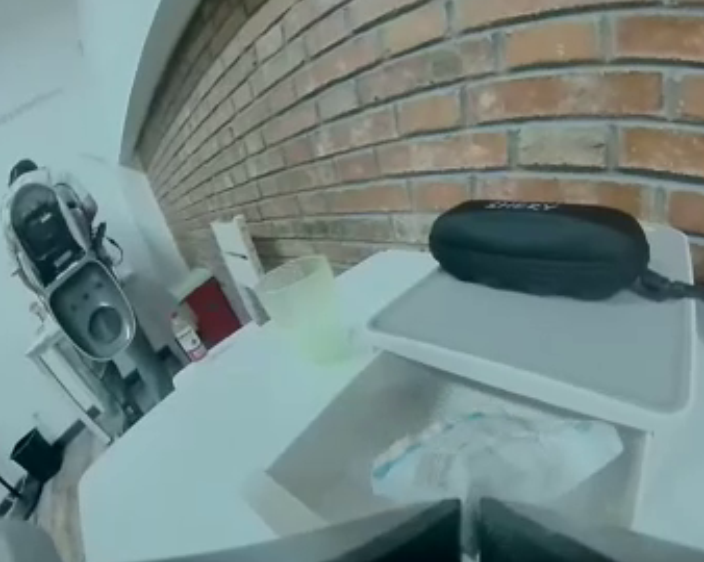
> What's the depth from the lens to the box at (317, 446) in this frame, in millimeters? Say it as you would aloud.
One hundred sixty-eight millimetres.
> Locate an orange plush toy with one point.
Not in the image.
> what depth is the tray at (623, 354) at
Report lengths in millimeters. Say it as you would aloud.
One hundred ten millimetres.
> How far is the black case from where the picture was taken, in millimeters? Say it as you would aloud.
One hundred sixty-three millimetres.
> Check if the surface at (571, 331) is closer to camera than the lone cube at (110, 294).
Not in frame.
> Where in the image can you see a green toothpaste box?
No green toothpaste box visible.
